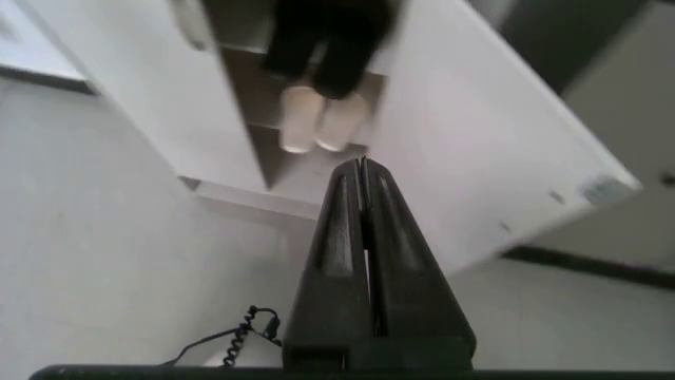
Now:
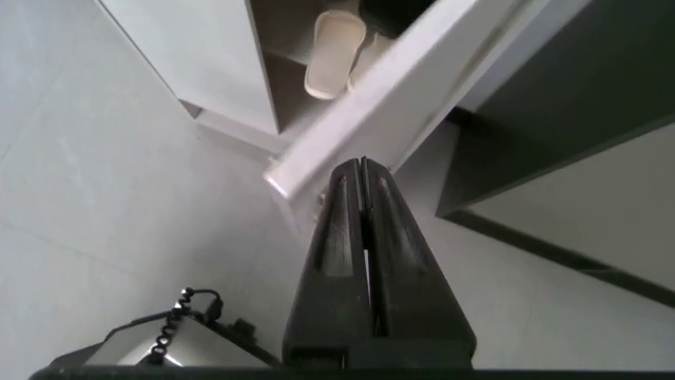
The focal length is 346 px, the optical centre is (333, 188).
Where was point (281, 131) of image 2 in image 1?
[269, 187]
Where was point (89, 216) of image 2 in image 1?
[108, 297]
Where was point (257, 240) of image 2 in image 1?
[264, 290]
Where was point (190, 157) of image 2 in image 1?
[194, 227]
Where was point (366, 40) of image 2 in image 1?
[324, 103]
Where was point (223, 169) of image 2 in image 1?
[224, 232]
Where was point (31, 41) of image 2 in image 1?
[49, 155]
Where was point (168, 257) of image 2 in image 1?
[184, 321]
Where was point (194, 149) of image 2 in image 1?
[197, 219]
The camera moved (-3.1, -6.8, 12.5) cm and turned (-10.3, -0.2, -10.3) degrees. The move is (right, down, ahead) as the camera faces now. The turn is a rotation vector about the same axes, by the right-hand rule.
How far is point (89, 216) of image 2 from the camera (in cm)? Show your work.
In image 1: (108, 297)
Lens distortion: small
Corrected for the turn = (108, 297) rotated by (10.3, 0.2, 10.3) degrees = (106, 192)
Shift in y = 192 - 216 = -24 px
Pixels from centre = 192 - 188 = 4 px
Depth = (focal length · move down - pixels from centre · move ahead) / shift = (346 · (-6.8) - 4 · 12.5) / (-24) = (-2352.8 - 50) / (-24) = -2402.8 / (-24) = 100.1 cm
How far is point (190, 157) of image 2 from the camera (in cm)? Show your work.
In image 1: (194, 227)
Lens distortion: small
Corrected for the turn = (194, 227) rotated by (10.3, 0.2, 10.3) degrees = (196, 140)
Shift in y = 140 - 157 = -17 px
Pixels from centre = 140 - 188 = -48 px
Depth = (focal length · move down - pixels from centre · move ahead) / shift = (346 · (-6.8) - (-48) · 12.5) / (-17) = (-2352.8 - (-600)) / (-17) = -1752.8 / (-17) = 103.1 cm
